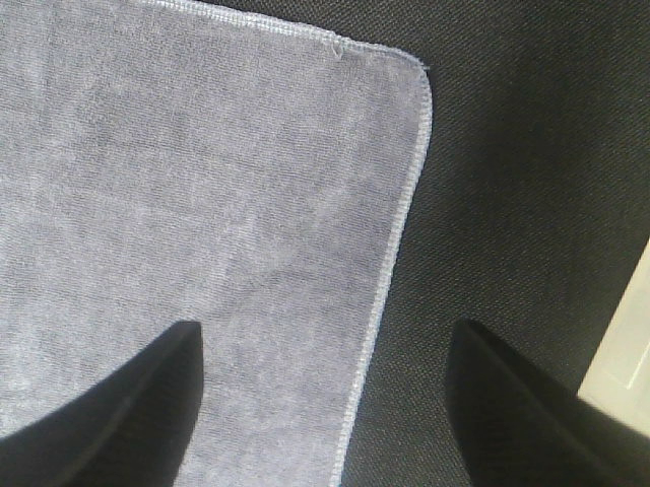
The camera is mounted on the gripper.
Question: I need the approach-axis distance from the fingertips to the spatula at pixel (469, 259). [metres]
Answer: I can't answer that: there isn't a spatula in the photo.

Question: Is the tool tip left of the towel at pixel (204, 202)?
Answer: no

